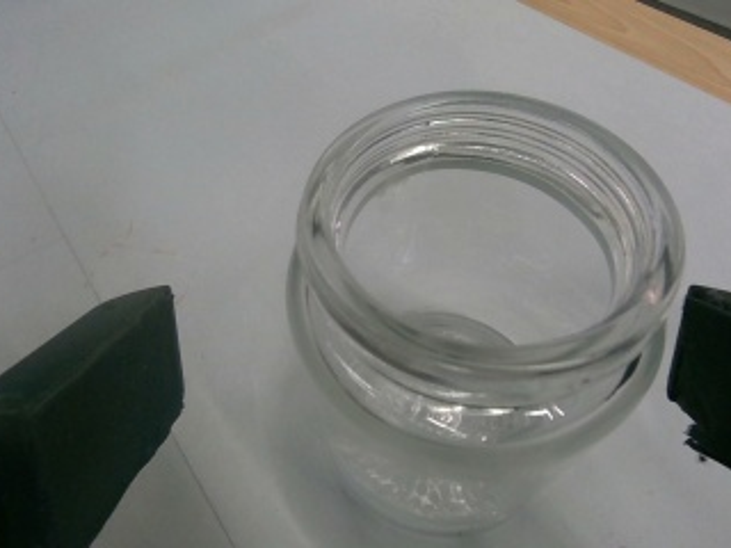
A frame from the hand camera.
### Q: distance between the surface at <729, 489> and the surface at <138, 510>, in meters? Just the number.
0.179

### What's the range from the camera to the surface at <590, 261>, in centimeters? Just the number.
19.7

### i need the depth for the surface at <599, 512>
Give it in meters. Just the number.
0.144

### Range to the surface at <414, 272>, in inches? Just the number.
7.8

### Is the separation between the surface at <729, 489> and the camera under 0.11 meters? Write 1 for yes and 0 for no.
0

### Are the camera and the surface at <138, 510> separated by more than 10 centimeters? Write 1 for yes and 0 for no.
1

